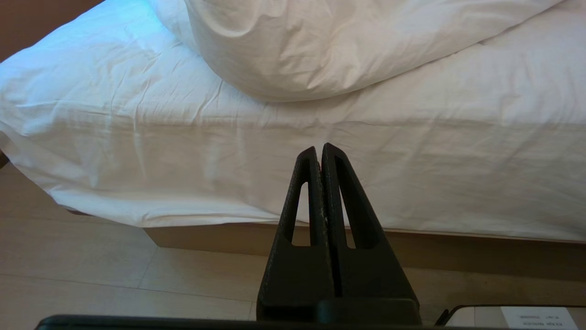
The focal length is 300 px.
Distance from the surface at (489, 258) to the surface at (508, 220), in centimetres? 29.9 cm
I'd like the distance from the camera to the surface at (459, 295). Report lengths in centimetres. 74.3 cm
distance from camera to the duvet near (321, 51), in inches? 14.4 in
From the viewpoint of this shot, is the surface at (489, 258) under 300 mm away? no
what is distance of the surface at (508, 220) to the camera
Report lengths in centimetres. 47.5 cm
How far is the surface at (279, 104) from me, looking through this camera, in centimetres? 42.6 cm
